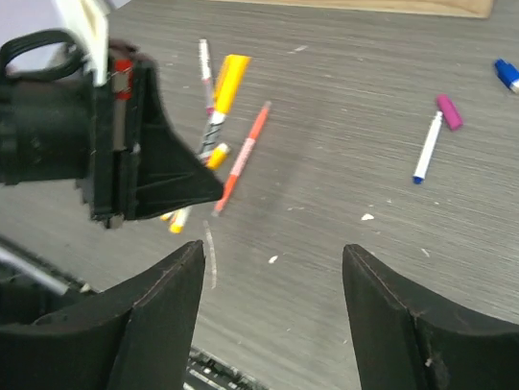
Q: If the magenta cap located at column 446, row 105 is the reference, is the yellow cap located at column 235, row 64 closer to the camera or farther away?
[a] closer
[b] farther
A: [a] closer
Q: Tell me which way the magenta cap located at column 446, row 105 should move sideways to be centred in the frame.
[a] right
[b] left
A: [b] left
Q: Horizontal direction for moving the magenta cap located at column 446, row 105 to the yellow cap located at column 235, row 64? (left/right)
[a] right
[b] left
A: [b] left
